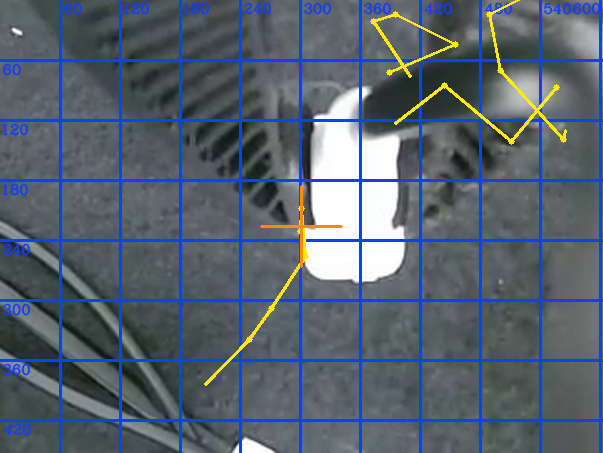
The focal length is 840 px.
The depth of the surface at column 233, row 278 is 17.2 centimetres.
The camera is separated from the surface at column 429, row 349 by 16.6 centimetres.
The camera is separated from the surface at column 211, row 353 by 16.6 centimetres.
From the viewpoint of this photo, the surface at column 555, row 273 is 17.1 centimetres away.
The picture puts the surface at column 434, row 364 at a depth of 16.4 centimetres.
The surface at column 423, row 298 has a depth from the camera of 17.0 centimetres.
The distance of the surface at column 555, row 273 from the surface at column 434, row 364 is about 3.2 centimetres.
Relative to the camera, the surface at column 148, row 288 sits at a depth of 17.1 centimetres.
